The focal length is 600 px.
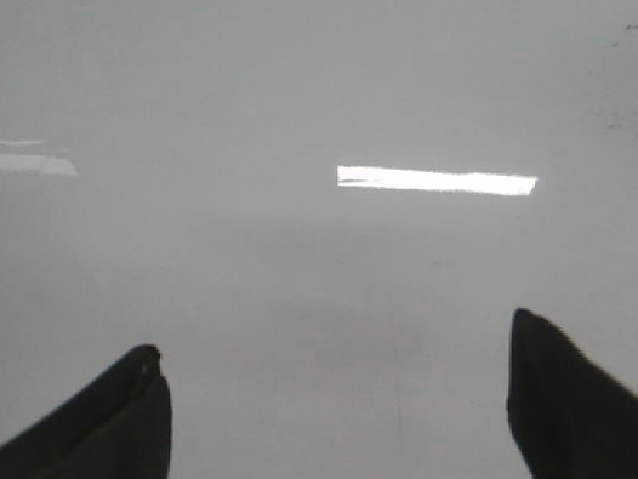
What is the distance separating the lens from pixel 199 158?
37.3 cm

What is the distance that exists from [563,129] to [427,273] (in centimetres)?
11.8

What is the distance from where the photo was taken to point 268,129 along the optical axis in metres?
0.369

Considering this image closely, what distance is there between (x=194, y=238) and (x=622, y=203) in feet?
0.854

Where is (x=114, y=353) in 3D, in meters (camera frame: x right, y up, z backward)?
(-0.131, -0.073, -0.391)

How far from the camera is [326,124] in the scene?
36.5 centimetres

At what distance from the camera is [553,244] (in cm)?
35.7

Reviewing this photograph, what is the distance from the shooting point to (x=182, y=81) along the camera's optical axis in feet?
1.219

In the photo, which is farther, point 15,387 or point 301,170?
point 15,387

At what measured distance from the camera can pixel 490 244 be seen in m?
0.360

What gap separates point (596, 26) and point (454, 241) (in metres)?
0.152

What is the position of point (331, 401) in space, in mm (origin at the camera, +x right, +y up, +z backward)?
(8, -102, -378)

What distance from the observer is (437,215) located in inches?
14.24

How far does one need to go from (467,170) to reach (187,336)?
0.203 metres

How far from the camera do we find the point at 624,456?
0.076m

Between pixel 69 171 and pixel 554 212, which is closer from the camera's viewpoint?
pixel 554 212

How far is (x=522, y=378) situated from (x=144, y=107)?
0.322 meters

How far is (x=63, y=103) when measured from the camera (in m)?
0.381

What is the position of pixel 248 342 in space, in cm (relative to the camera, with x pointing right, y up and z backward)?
(-4.5, -6.5, -38.0)

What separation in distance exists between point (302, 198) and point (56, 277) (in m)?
0.167

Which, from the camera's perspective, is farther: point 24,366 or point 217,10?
point 24,366
